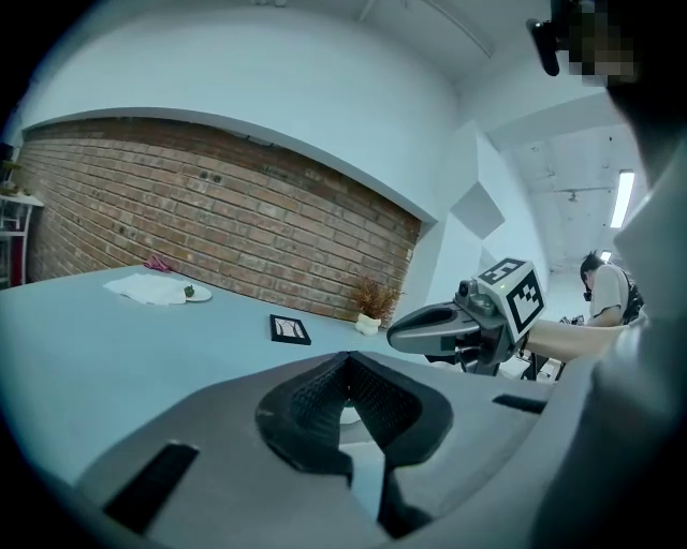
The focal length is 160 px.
| farther from camera (the point at (493, 242) vs the point at (441, 310)) | the point at (493, 242) |
| farther from camera (the point at (331, 139) vs the point at (436, 179)) | the point at (436, 179) |
| lens-to-point at (250, 212) distance | 61.4 centimeters |
